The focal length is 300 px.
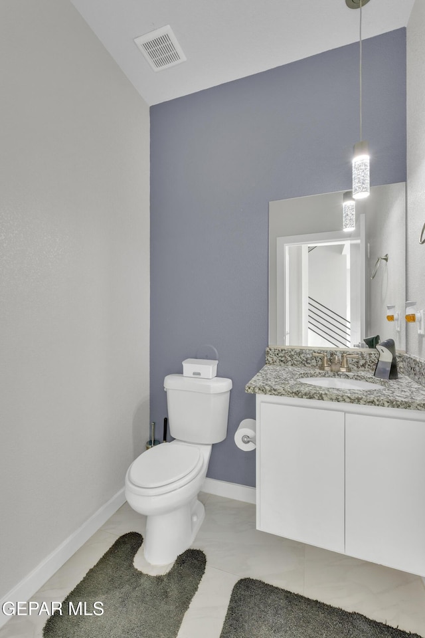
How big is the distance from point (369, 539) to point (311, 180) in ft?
5.86

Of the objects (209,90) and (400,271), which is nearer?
(400,271)

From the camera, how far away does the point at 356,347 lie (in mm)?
1688

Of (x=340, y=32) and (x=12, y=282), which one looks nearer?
(x=12, y=282)

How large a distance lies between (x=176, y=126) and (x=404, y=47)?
1.37 meters

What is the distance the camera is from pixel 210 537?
1610mm

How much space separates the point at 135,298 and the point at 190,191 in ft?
2.70

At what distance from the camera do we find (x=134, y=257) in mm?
2033

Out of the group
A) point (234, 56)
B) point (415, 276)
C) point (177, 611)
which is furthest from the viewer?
point (234, 56)

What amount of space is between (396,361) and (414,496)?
582 mm

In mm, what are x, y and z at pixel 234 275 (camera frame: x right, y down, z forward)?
(144, -282, 1954)

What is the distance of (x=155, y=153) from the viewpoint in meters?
2.19

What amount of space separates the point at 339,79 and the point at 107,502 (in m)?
2.79

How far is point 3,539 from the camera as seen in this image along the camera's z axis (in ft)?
3.83

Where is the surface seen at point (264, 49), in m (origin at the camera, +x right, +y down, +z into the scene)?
(0.30, -1.55, 1.73)

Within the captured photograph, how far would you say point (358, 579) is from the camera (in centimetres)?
136

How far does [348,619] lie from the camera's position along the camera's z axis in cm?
118

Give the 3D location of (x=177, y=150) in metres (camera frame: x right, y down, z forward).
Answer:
(-0.25, -1.19, 2.12)

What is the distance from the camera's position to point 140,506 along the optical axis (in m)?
1.34

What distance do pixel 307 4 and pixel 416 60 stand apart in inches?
23.8

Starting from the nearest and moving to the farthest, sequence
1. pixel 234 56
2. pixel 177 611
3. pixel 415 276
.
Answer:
pixel 177 611 → pixel 415 276 → pixel 234 56

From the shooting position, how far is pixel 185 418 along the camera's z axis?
6.04 feet

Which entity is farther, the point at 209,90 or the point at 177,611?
the point at 209,90
